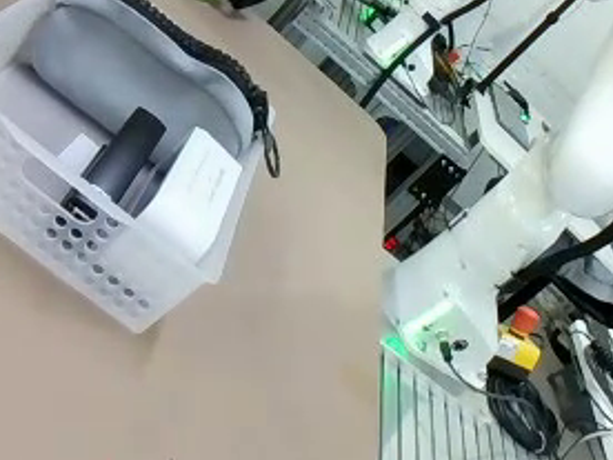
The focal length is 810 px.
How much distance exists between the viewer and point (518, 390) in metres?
1.159

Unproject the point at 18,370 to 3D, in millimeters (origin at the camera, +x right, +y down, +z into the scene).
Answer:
(-158, 76, 418)

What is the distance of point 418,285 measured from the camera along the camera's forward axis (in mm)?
1072

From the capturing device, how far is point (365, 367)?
2.228ft

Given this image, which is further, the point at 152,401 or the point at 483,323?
the point at 483,323

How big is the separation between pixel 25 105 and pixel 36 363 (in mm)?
230

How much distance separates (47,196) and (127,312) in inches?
3.64

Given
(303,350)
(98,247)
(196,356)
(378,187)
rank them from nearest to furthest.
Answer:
(98,247) < (196,356) < (303,350) < (378,187)

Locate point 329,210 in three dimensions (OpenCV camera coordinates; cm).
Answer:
(2.4, -2.1, 83.8)

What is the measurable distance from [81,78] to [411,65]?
1592 mm

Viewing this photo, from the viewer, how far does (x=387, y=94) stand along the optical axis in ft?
6.450

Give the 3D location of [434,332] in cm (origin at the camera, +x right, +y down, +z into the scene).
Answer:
(16.8, 13.5, 104.7)

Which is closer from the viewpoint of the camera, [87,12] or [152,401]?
[152,401]

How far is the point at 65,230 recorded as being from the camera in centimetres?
46.9

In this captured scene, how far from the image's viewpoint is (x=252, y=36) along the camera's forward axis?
3.389 ft

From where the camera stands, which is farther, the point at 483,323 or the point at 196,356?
the point at 483,323

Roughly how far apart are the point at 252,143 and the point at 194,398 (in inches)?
8.76

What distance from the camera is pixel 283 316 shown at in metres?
0.644

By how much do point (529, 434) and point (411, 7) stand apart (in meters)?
1.248

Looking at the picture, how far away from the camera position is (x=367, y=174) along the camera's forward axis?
982 mm

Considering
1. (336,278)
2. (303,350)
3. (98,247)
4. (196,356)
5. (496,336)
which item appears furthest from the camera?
(496,336)

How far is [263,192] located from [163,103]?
17.0cm

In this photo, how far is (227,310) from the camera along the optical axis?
59.6cm
